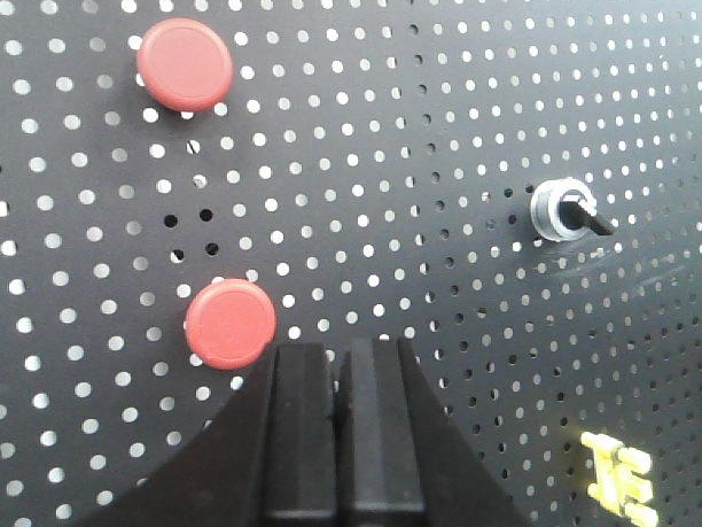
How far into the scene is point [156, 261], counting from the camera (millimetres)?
approx. 247 millimetres
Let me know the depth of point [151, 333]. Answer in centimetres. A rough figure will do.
approx. 25 centimetres
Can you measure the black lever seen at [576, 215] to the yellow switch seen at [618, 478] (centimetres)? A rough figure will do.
approx. 15 centimetres
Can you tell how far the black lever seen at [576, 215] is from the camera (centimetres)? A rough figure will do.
approx. 33 centimetres
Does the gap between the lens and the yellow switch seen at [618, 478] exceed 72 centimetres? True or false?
false
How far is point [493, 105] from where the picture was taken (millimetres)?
approx. 323 millimetres
